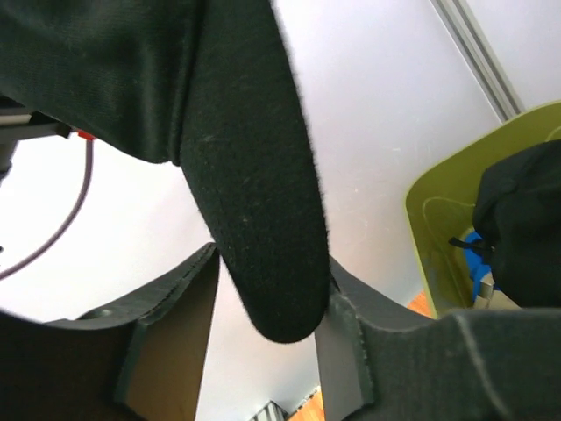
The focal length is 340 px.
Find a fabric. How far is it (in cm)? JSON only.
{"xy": [517, 215], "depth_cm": 35.6}
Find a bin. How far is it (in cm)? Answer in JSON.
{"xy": [441, 197], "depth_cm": 58.4}
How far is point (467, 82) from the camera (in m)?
0.627
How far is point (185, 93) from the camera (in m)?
0.081
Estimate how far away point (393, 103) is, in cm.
60.2
